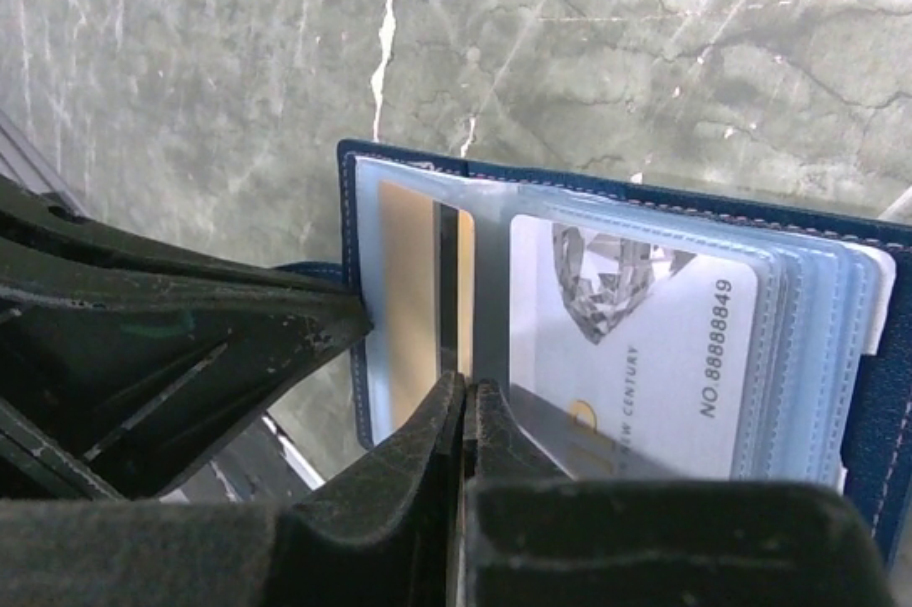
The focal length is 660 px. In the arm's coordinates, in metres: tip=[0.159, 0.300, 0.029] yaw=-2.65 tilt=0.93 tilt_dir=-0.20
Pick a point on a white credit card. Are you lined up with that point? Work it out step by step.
White credit card: pixel (659, 349)
Going straight down, the gripper lands at: (509, 372)
Error right in the picture ~ 0.040 m
Error up in the picture ~ 0.017 m
Picture right, in the arm's axes = (cos(yaw), sin(yaw)) = (cos(-2.65), sin(-2.65)) = (-0.882, -0.472)
Picture up, in the arm's axes = (-sin(yaw), cos(yaw)) = (0.472, -0.882)
Move = error right * picture right + error up * picture up = 0.040 * (-0.882, -0.472) + 0.017 * (0.472, -0.882) = (-0.027, -0.034) m
New position = tip + move = (0.159, 0.300) + (-0.027, -0.034) = (0.132, 0.266) m
Distance to move = sqrt((-0.027)**2 + (-0.034)**2) = 0.043 m
Lined up (within 0.02 m)? 0.043 >= 0.02, so no
